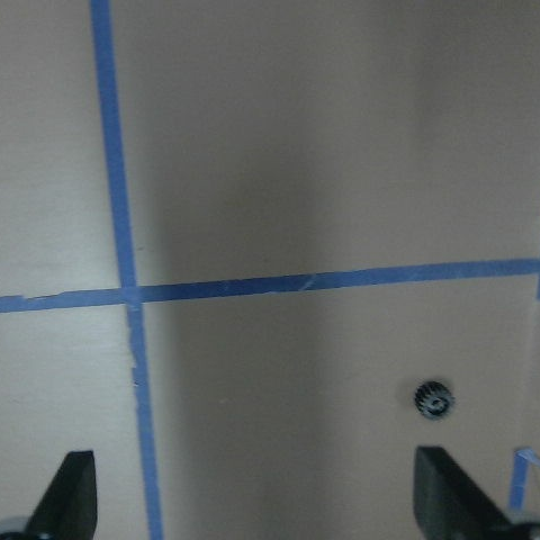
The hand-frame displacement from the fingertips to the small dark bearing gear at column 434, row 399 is 5.0 inches right, 1.6 inches down and 6.4 inches forward.
